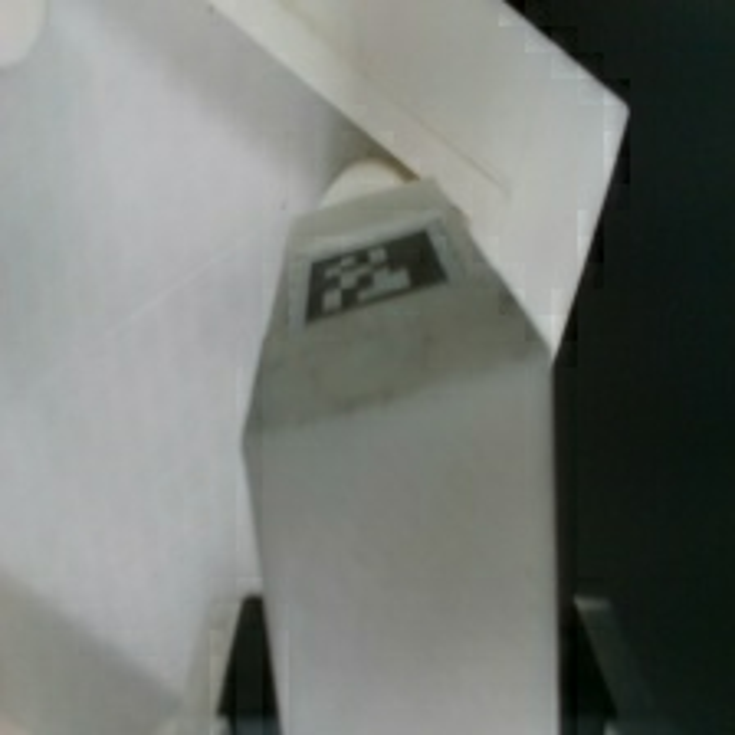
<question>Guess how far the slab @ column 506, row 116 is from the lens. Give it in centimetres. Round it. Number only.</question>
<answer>12</answer>
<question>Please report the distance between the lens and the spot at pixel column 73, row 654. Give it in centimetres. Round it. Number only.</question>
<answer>18</answer>
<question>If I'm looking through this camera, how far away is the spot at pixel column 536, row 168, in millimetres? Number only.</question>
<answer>121</answer>
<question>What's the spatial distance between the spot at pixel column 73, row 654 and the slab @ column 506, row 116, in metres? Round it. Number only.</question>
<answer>0.17</answer>
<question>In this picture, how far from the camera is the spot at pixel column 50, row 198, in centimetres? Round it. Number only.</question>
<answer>15</answer>
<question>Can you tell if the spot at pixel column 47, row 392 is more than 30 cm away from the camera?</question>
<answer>No</answer>
